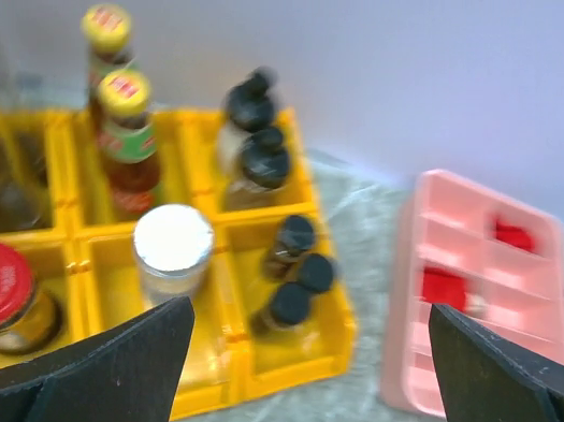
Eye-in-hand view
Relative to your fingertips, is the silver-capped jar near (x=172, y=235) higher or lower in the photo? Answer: In the photo, the silver-capped jar near (x=172, y=235) appears higher than the fingertips.
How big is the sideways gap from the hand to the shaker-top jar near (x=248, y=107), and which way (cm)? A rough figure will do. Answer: Compared with the fingertips, the shaker-top jar near (x=248, y=107) sits off to the side by 8cm left.
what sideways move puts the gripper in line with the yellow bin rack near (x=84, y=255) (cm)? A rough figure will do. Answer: The lateral move that lines the hand up with the yellow bin rack near (x=84, y=255) is 21cm left.
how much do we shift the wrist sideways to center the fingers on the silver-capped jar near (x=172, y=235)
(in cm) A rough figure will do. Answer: To line the gripper up with the silver-capped jar near (x=172, y=235), it needs to move 12cm left.
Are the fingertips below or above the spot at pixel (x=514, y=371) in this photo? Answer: In the photo, the fingertips are above the spot at pixel (x=514, y=371).
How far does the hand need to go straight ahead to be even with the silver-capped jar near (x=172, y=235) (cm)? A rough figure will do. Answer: For the fingertips to be even with the silver-capped jar near (x=172, y=235), the arm must advance 14cm.
